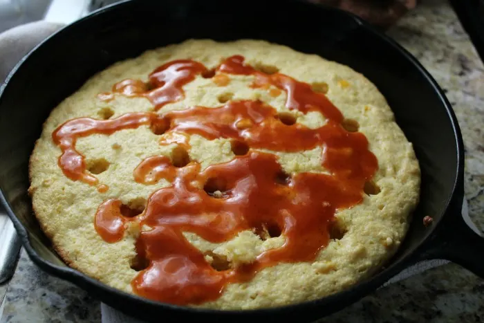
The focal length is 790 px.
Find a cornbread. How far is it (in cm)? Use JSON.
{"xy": [234, 151], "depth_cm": 48.6}
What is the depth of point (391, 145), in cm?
49.9
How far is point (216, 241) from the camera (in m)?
0.43
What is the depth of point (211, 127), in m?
0.49
